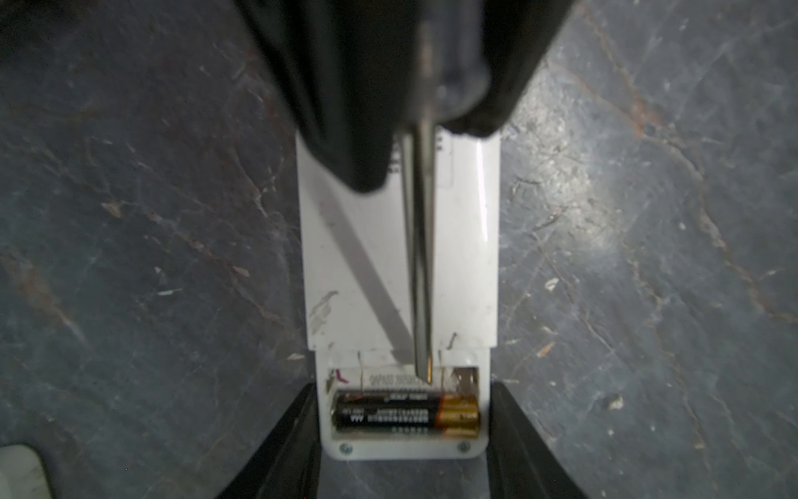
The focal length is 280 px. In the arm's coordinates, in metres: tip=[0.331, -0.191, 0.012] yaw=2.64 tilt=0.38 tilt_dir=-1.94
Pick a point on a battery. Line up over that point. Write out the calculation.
Battery: pixel (411, 413)
Going straight down, the gripper lands at: (401, 402)
Error right in the picture: about 0.004 m
Error up in the picture: about 0.001 m
Picture right, in the arm's axes = (cos(yaw), sin(yaw)) = (cos(2.64), sin(2.64)) = (-0.877, 0.481)
Picture up, in the arm's axes = (-sin(yaw), cos(yaw)) = (-0.481, -0.877)
Move = error right * picture right + error up * picture up = 0.004 * (-0.877, 0.481) + 0.001 * (-0.481, -0.877) = (-0.004, 0.001) m
Goal = tip + move = (0.331, -0.191) + (-0.004, 0.001) = (0.327, -0.190) m
Distance to move = sqrt((-0.004)^2 + 0.001^2) = 0.004 m
Already lined up (within 0.02 m)? 0.004 < 0.02, so yes
